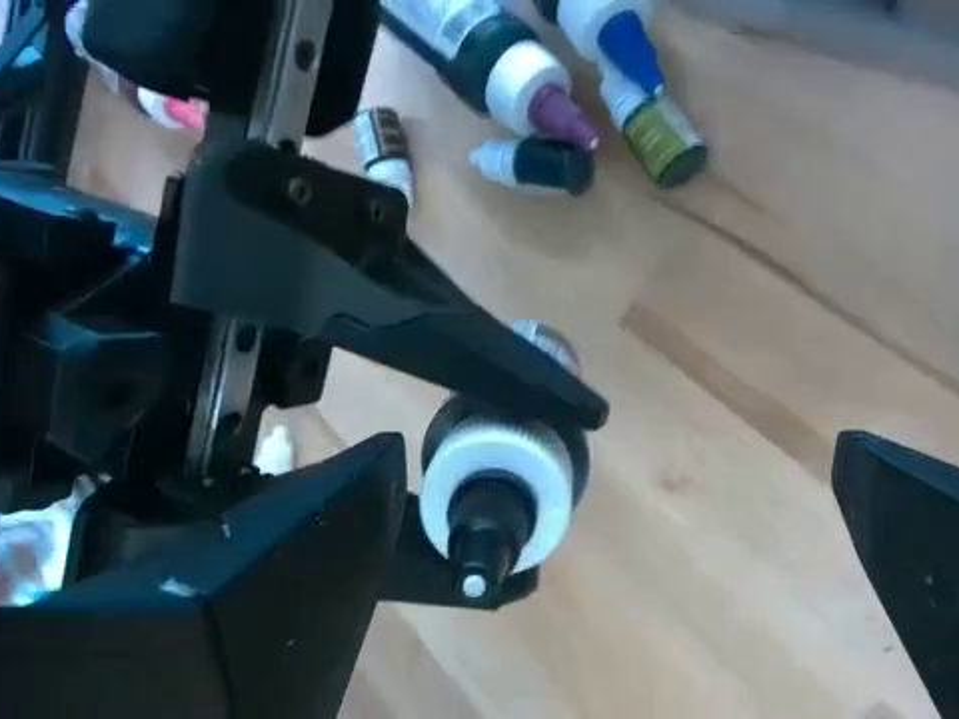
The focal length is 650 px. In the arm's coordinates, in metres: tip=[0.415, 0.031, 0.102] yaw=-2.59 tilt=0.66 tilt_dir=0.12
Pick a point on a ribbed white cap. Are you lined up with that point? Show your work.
Ribbed white cap: pixel (508, 464)
Spot straight below the gripper: (817, 389)
Error right in the picture ≈ -0.019 m
Error up in the picture ≈ -0.001 m
Picture right, in the arm's axes = (cos(yaw), sin(yaw)) = (cos(-2.59), sin(-2.59)) = (-0.852, -0.524)
Picture up, in the arm's axes = (-sin(yaw), cos(yaw)) = (0.524, -0.852)
Move = error right × picture right + error up × picture up = -0.019 × (-0.852, -0.524) + (-0.001) × (0.524, -0.852) = (0.016, 0.011) m
New position = tip + move = (0.415, 0.031) + (0.016, 0.011) = (0.431, 0.042) m
Length of the move = √(0.016² + 0.011²) = 0.019 m
Lined up (within 0.02 m)? 0.019 < 0.02, so yes
